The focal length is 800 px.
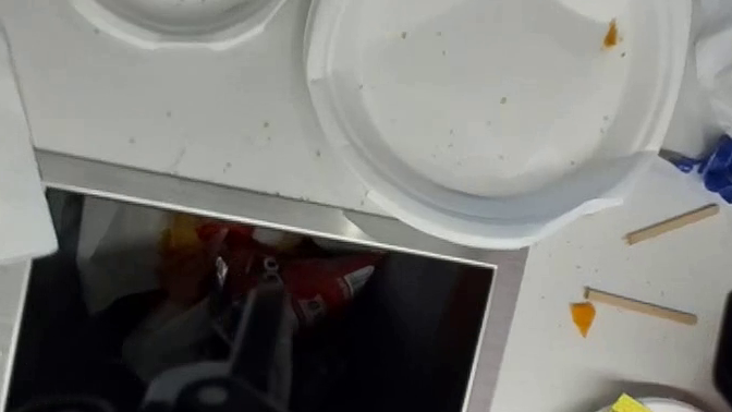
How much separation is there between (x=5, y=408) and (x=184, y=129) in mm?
176

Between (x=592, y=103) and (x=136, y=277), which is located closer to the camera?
(x=592, y=103)

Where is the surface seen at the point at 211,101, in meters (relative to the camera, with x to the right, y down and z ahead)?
(-0.082, -0.055, 0.425)

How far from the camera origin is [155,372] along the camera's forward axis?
2.549ft

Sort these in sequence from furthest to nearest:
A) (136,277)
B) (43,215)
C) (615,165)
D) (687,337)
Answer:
1. (136,277)
2. (687,337)
3. (615,165)
4. (43,215)

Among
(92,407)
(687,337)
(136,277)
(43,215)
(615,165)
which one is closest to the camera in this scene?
(92,407)

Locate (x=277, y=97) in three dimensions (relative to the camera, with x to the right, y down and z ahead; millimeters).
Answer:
(-48, -58, 432)

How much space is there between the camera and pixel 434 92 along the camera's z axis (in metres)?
0.449

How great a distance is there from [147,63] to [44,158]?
2.83 inches

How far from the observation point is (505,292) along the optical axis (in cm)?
47.2

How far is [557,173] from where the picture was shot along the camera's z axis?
1.532ft

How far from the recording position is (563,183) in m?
0.464

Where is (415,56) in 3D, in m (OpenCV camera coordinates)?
(0.027, -0.083, 0.445)

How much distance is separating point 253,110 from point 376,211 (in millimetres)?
88

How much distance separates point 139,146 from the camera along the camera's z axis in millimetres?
419

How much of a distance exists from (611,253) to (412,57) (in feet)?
0.561

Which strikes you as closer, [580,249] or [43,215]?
[43,215]

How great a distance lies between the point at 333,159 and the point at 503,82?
0.107m

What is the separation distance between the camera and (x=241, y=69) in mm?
426

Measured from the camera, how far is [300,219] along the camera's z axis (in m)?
0.439

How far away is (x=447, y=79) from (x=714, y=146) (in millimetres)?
175

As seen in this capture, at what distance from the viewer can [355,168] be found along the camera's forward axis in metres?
0.426

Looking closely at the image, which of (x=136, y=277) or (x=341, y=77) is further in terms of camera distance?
(x=136, y=277)
